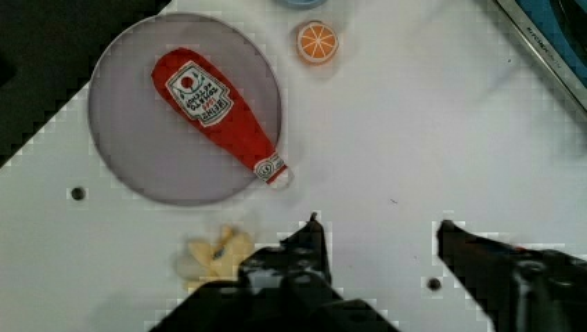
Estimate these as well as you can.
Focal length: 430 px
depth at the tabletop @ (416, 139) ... 55.0 cm.
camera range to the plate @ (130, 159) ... 53.7 cm.
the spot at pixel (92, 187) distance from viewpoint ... 54.7 cm.
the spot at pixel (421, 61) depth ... 55.2 cm.
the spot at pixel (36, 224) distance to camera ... 54.5 cm.
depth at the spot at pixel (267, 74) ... 52.8 cm.
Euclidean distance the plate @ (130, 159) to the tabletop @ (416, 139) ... 36.3 cm.
